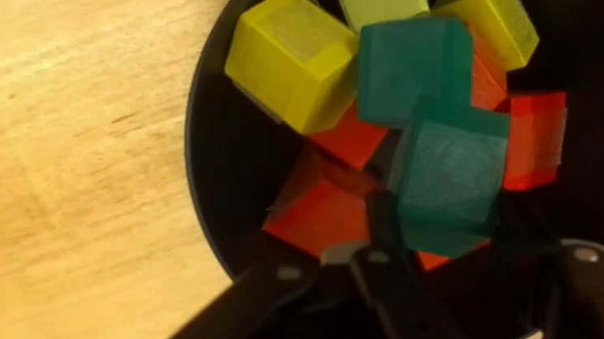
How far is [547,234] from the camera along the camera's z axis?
0.14 meters

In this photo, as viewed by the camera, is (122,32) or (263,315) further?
(122,32)

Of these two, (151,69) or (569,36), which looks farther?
(151,69)

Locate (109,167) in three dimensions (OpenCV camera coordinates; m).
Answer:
(-0.087, -0.001, 0.280)

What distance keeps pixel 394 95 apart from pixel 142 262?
0.540 feet

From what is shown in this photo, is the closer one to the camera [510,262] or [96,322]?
[510,262]

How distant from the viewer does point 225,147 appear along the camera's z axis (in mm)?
241

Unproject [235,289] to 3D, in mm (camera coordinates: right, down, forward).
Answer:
(-12, 23, 114)

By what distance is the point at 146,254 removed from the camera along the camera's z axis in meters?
0.29

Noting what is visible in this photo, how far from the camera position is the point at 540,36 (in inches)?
9.33

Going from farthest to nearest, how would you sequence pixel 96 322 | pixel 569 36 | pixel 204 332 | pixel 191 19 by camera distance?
1. pixel 96 322
2. pixel 191 19
3. pixel 569 36
4. pixel 204 332

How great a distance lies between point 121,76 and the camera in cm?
27.1

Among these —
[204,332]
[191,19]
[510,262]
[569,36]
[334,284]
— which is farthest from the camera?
[191,19]

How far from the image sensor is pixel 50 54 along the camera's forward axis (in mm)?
269

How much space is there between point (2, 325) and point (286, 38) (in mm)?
206

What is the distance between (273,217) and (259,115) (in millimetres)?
47

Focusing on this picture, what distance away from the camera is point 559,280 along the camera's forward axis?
11.7 cm

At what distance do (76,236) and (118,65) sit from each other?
8.3 centimetres

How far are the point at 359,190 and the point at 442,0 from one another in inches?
3.22

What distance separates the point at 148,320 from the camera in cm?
29.6

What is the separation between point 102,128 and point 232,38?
9.5cm

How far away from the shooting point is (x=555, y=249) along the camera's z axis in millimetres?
128

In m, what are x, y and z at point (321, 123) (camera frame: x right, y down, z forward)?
(0.007, -0.017, 0.218)
